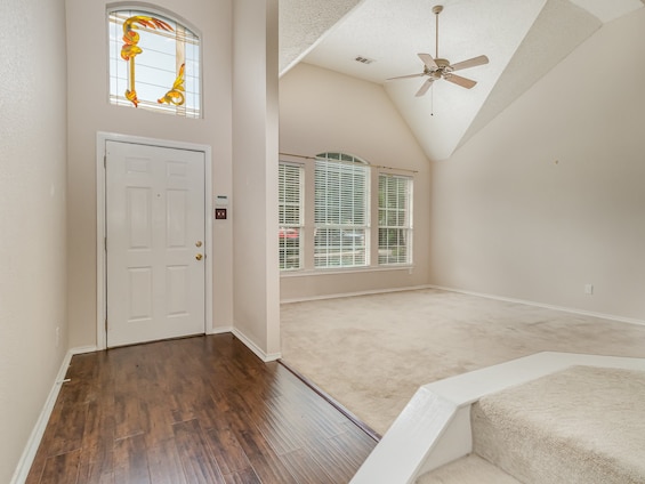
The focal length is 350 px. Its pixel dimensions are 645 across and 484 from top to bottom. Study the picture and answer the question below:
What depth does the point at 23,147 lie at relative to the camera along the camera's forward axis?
1.87 meters

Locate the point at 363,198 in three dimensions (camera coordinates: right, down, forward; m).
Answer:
(0.80, -0.85, 6.61)

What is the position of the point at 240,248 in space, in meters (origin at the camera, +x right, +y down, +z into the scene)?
(-0.90, 0.07, 3.87)

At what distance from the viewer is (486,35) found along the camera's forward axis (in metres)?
4.50

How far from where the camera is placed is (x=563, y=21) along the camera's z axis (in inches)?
170

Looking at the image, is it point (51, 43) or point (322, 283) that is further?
point (322, 283)

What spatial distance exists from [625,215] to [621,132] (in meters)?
1.09

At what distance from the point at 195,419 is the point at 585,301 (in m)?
5.25

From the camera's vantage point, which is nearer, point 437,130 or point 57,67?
point 57,67

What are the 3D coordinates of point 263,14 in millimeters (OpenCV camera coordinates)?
(-536, -2082, 3186)

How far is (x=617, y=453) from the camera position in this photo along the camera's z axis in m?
0.97

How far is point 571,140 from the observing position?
16.1 ft

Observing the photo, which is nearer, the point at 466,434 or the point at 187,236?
the point at 466,434

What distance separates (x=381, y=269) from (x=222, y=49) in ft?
14.9

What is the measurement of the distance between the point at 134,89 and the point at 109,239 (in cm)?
159

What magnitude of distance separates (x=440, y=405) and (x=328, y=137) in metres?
5.41

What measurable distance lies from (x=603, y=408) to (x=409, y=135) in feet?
21.4

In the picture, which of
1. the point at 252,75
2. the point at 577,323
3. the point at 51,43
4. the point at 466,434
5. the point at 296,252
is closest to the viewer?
the point at 466,434

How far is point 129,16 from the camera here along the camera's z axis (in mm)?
3742

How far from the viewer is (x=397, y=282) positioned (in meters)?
7.01

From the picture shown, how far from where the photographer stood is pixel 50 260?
256cm

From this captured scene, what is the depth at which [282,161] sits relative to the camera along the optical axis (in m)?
5.70

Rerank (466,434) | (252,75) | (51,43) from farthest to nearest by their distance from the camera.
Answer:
(252,75), (51,43), (466,434)
